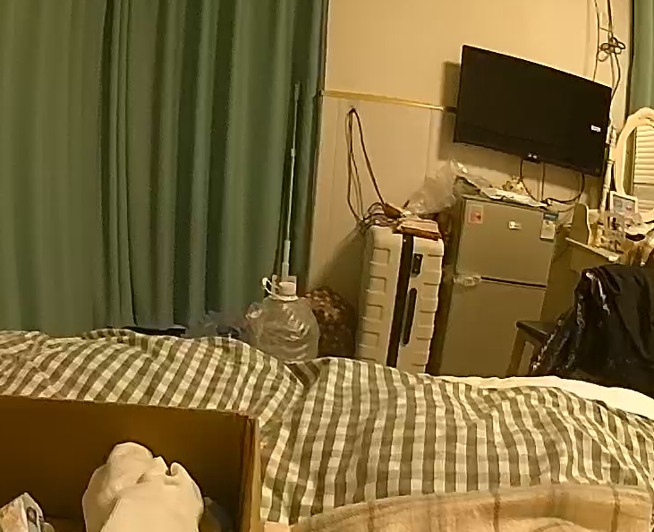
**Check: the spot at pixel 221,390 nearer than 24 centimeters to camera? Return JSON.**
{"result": false}

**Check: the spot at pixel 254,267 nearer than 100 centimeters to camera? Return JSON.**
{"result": false}

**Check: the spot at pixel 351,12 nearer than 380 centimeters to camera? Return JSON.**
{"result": true}

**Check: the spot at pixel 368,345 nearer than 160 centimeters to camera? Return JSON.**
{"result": false}

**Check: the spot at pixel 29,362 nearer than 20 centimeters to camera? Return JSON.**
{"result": false}

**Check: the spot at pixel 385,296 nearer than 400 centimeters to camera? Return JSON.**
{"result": true}

